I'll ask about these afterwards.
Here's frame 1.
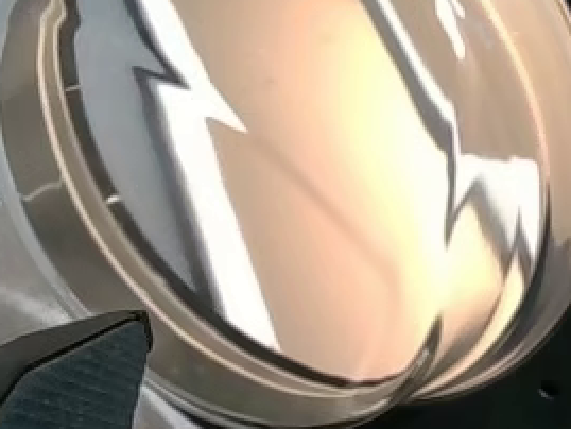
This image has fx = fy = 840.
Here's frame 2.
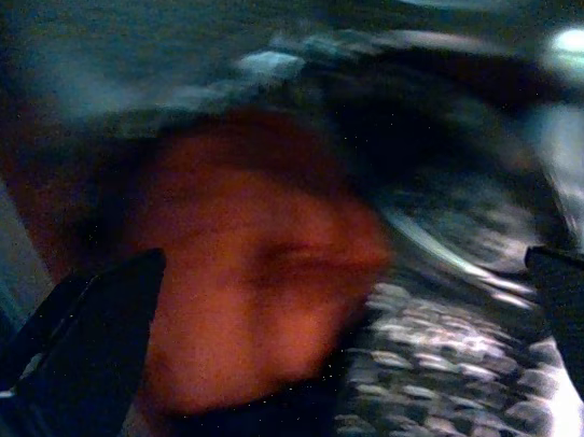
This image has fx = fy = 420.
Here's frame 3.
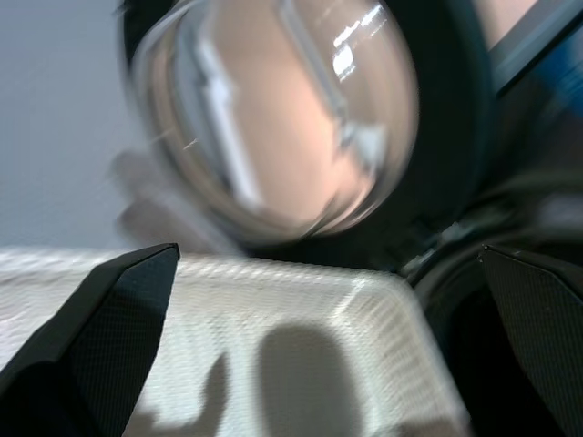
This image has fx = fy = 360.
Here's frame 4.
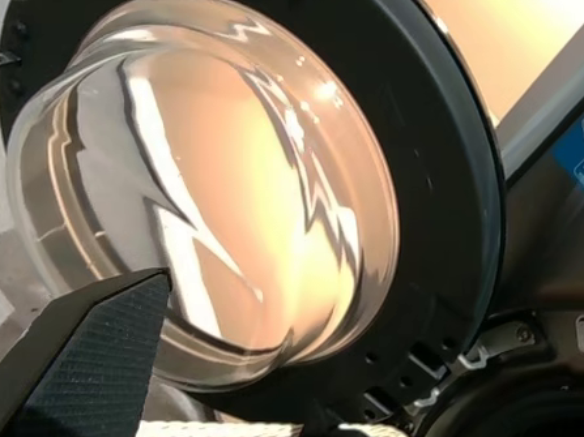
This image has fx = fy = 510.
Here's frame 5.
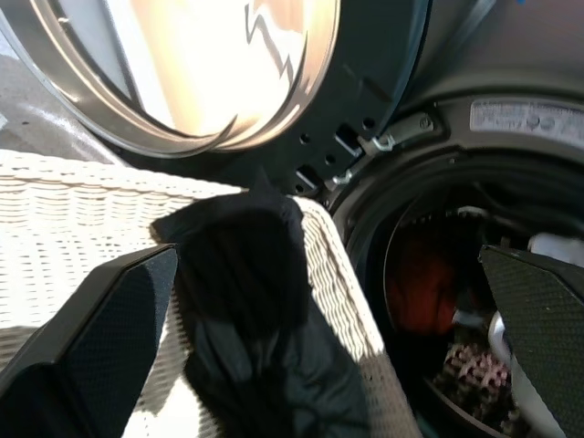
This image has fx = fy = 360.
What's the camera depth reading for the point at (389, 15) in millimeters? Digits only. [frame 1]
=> 313
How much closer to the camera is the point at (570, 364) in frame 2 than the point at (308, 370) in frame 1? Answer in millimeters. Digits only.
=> 350
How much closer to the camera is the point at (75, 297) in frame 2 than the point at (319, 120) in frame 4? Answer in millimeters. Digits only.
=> 219
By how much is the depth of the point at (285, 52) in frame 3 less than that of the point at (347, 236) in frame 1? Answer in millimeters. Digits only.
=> 96
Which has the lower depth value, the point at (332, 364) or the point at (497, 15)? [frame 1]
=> point at (497, 15)
